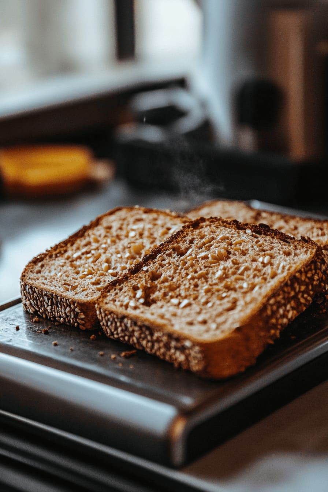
Can you tell how far the wholegrain bread slice at (91,263) is from the camera?
53.4 cm
which one closer to camera, the surface at (211,417) or the surface at (246,231)?
the surface at (211,417)
What depth does the camera see the surface at (212,330) at?
44.8 cm
How much distance separates the camera from the surface at (276,292)?
46.5 cm
What is the distance between the wholegrain bread slice at (91,263) and the surface at (212,330), measured point to point?
11.0 cm
